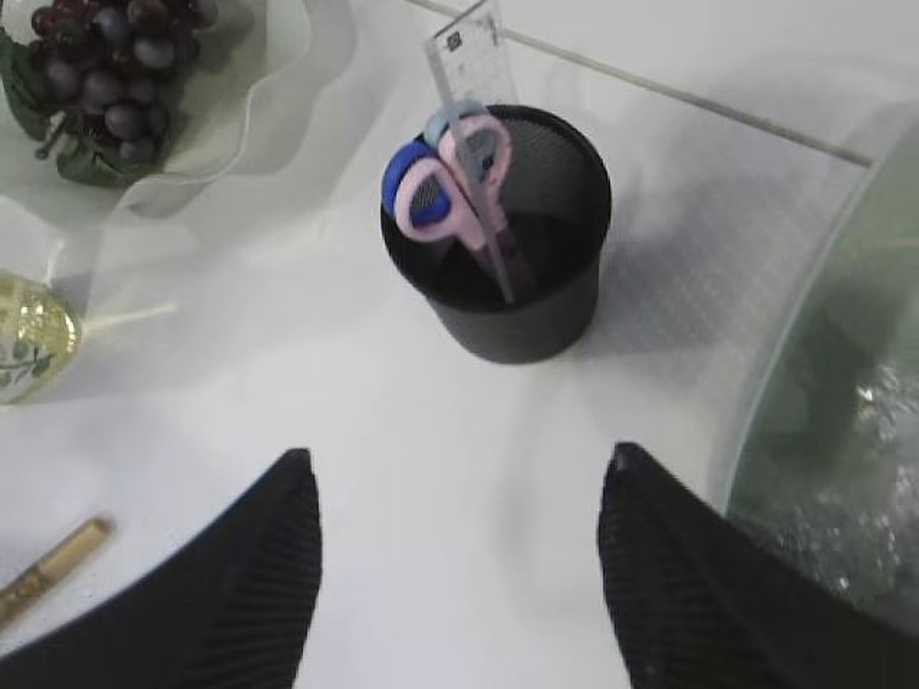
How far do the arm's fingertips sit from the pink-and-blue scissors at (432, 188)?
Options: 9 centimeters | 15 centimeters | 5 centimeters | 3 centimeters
15 centimeters
